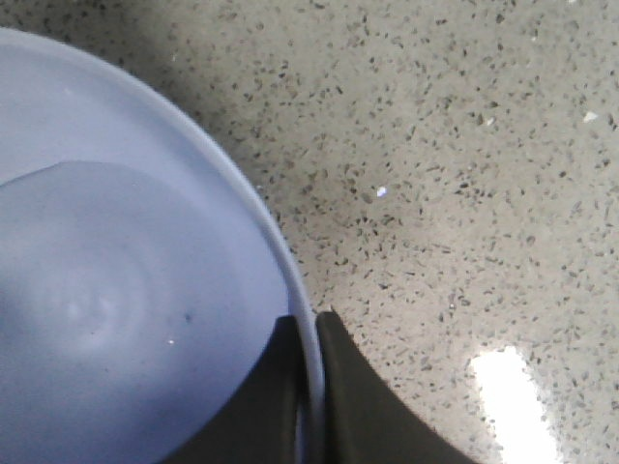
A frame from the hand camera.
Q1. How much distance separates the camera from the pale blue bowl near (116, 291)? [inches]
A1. 6.0 inches

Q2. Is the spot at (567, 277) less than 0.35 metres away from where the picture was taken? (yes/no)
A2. yes

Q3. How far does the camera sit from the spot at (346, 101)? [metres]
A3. 0.165 metres

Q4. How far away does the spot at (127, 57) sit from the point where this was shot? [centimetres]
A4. 16.4 centimetres

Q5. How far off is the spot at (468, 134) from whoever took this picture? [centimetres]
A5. 16.5 centimetres

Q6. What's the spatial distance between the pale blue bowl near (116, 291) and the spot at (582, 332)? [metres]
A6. 0.159 metres

